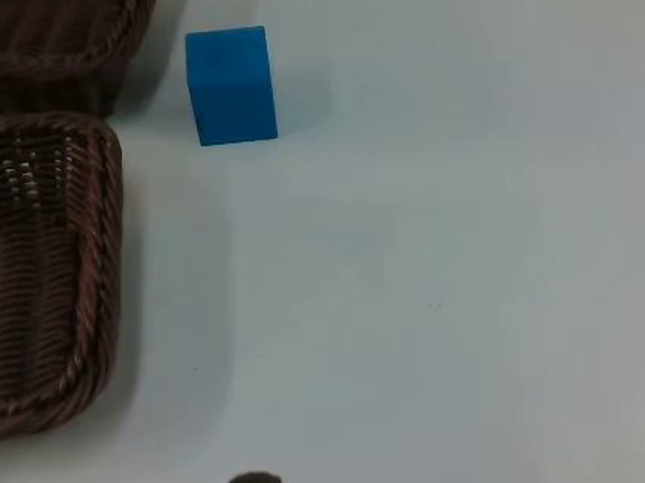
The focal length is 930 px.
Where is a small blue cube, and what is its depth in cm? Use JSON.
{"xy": [227, 61], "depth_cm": 54.7}
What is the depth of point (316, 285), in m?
0.499
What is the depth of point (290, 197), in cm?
54.3
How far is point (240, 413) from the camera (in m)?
0.450
